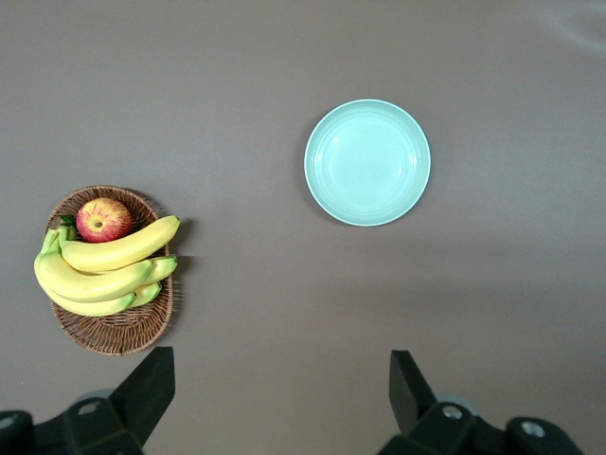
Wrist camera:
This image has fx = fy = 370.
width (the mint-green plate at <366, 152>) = 19.9 centimetres.
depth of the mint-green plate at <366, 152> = 59.7 centimetres.
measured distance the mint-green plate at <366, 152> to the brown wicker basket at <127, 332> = 50.0 centimetres.
